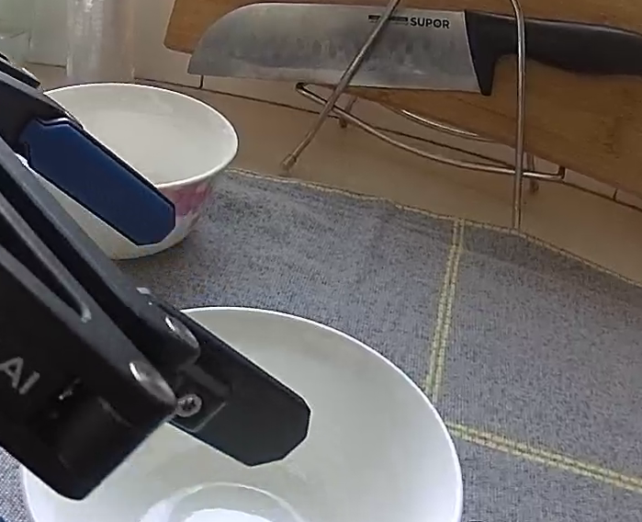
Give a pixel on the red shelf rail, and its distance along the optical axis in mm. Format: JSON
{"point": null, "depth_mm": null}

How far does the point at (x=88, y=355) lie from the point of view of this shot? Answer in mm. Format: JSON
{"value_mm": 77}

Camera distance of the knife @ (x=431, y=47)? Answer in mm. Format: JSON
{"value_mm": 373}

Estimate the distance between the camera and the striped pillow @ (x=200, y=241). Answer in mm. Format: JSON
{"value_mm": null}

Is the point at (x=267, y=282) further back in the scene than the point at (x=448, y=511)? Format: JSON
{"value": true}

